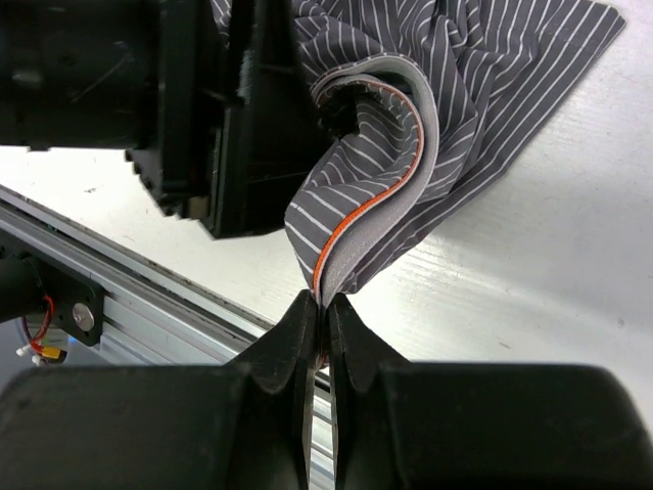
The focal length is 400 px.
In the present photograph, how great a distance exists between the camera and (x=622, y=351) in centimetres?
20.5

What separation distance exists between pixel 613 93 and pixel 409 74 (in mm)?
103

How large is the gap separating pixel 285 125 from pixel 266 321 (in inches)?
7.29

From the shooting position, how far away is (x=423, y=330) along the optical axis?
0.249 m

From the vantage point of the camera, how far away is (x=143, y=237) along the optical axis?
343 millimetres

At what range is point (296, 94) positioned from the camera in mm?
151

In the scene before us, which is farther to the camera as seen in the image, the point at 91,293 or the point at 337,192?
the point at 91,293

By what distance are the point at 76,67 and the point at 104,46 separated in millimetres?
10

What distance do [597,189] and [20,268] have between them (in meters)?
0.484

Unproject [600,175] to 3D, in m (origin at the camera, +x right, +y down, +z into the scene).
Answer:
(0.132, -0.034, 0.193)

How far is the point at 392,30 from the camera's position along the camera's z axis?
0.208m

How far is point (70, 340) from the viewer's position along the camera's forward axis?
0.429m

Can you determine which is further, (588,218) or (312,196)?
(588,218)

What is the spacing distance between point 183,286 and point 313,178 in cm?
21.9

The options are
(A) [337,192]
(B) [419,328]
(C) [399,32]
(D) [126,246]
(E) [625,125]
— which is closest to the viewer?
(A) [337,192]

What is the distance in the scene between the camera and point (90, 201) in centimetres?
36.3

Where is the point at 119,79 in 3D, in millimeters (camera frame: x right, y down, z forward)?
(-65, -52, 123)

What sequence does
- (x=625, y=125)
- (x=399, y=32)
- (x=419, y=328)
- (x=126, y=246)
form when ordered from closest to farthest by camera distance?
(x=625, y=125)
(x=399, y=32)
(x=419, y=328)
(x=126, y=246)

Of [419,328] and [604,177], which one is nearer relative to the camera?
[604,177]

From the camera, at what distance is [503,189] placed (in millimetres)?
213

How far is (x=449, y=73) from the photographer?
19.1 centimetres

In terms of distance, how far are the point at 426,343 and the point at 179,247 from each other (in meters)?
0.206

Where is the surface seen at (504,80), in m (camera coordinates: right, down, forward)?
(0.085, -0.079, 0.191)
